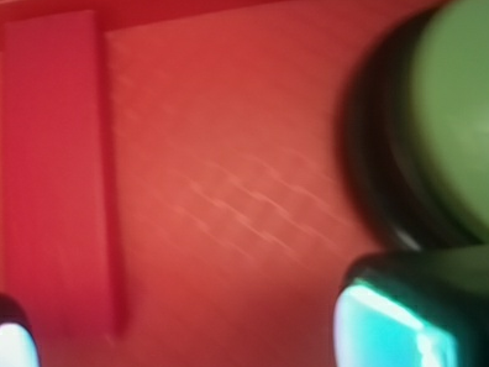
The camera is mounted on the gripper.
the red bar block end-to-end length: 8.9 centimetres.
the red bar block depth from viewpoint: 10.4 centimetres.
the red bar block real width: 2.9 centimetres.
